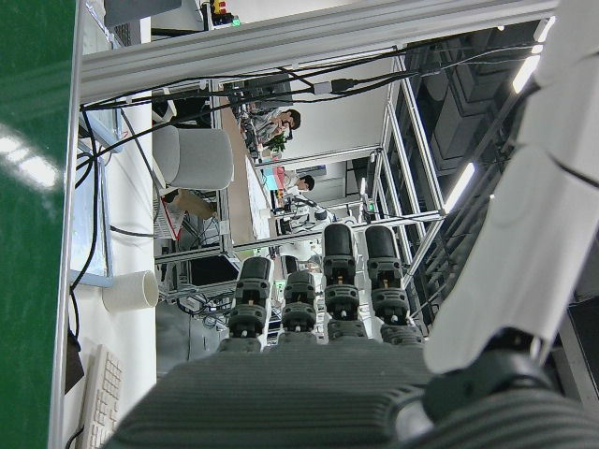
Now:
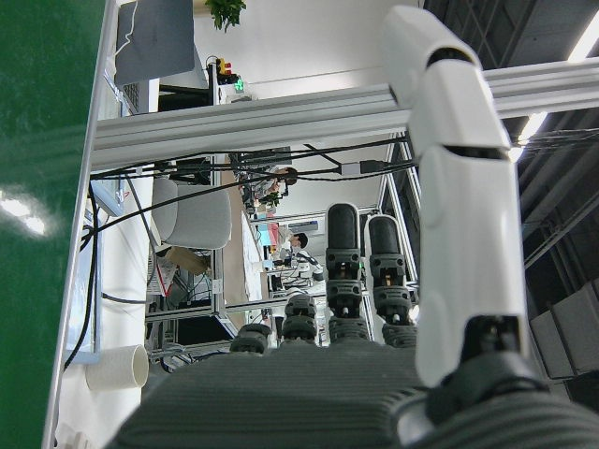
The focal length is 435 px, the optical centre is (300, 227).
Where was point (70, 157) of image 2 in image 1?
[60, 78]
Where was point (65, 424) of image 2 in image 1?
[86, 338]
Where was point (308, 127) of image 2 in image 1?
[280, 49]
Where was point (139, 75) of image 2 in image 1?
[130, 15]
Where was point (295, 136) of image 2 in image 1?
[268, 58]
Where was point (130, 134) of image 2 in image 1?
[116, 65]
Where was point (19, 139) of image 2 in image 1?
[13, 58]
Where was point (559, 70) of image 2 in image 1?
out of view
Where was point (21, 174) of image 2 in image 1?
[19, 88]
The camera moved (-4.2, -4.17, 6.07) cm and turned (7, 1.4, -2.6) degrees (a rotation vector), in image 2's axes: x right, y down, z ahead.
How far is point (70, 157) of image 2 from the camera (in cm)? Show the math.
Match in image 1: (60, 78)
Lens distortion: small
Without the rotation = (60, 78) rotated by (-7, -1.4, 2.6) degrees = (60, 123)
Parallax in y = 123 - 157 = -34 px
Pixels from centre = 123 - 227 = -104 px
Depth = (focal length * move down - pixels from centre * move ahead) / parallax = (435 * (-4.17) - (-104) * 6.07) / (-34) = (-1813.95 - (-631.28)) / (-34) = -1182.67 / (-34) = 34.8 cm
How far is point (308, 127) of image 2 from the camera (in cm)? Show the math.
Match in image 1: (280, 49)
Lens distortion: small
Without the rotation = (280, 49) rotated by (-7, -1.4, 2.6) degrees = (277, 107)
Parallax in x = 277 - 308 = -31 px
Pixels from centre = 277 - 300 = -23 px
Depth = (focal length * move right - pixels from centre * move ahead) / parallax = (435 * (-4.2) - (-23) * 6.07) / (-31) = (-1827 - (-139.61)) / (-31) = -1687.39 / (-31) = 54.4 cm
